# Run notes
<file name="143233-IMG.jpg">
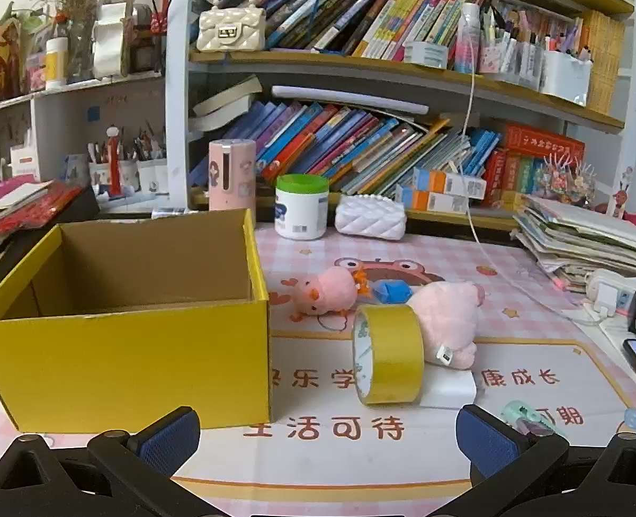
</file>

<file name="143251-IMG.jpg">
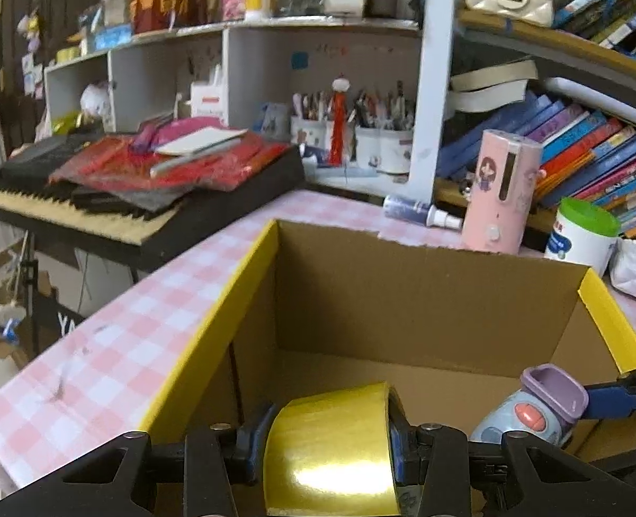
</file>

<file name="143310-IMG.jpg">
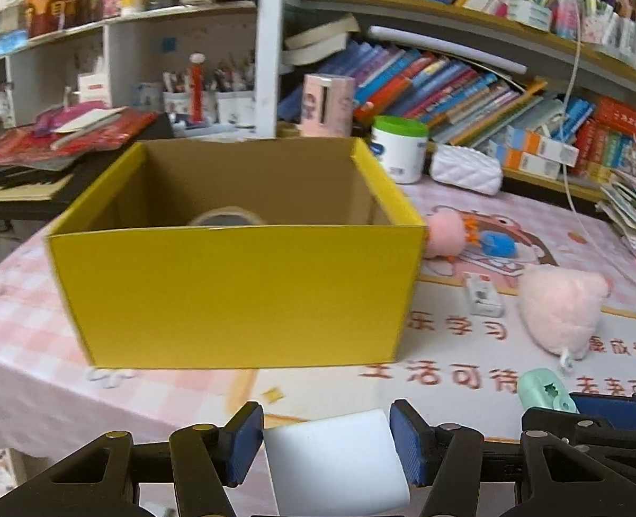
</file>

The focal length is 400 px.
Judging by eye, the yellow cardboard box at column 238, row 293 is 243 millimetres from the camera.
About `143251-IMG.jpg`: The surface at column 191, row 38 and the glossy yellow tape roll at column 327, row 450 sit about 1133 millimetres from each other.
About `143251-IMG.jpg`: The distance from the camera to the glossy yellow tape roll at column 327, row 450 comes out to 102 millimetres.
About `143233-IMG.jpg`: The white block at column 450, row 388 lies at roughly 325 millimetres from the camera.
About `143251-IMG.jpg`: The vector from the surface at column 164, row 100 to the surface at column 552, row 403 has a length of 1170 millimetres.
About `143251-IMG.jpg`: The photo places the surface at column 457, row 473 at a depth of 70 millimetres.
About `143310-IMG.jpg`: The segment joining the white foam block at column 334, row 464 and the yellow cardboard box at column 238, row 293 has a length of 142 millimetres.
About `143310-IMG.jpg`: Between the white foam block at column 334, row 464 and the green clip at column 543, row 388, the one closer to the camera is the white foam block.
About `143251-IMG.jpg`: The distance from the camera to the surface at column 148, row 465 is 80 millimetres.
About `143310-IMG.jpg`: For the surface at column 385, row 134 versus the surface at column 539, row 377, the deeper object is the surface at column 385, row 134.
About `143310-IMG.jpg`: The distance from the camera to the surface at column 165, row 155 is 395 millimetres.
